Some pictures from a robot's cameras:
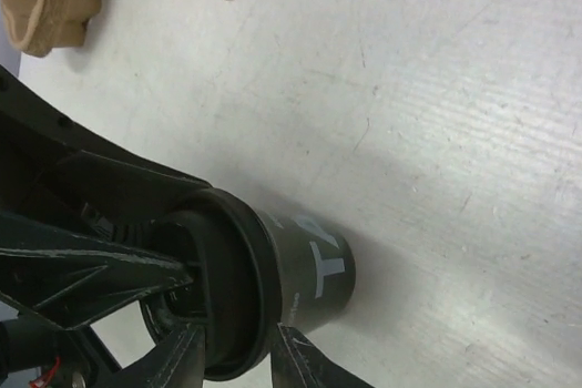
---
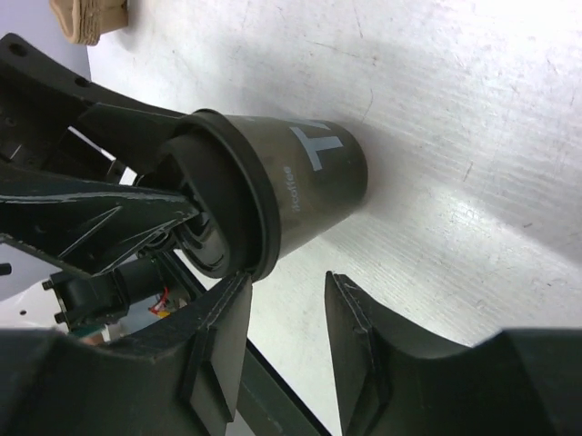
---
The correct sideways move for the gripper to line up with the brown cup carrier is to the left.
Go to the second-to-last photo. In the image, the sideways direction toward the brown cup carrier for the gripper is left.
